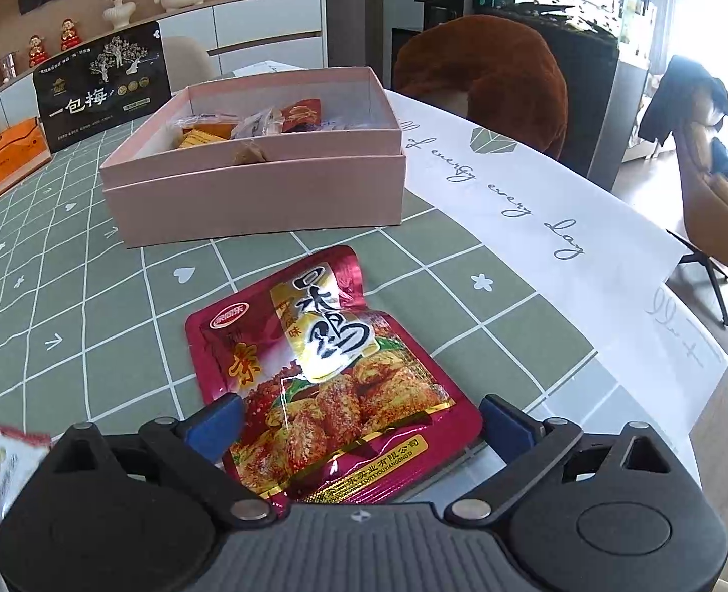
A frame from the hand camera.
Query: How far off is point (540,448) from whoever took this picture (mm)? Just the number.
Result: 74
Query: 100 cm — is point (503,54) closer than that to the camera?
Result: Yes.
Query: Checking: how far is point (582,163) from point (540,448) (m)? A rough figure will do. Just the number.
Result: 2.05
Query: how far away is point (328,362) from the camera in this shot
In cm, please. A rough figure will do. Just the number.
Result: 15
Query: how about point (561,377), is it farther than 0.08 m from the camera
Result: Yes.
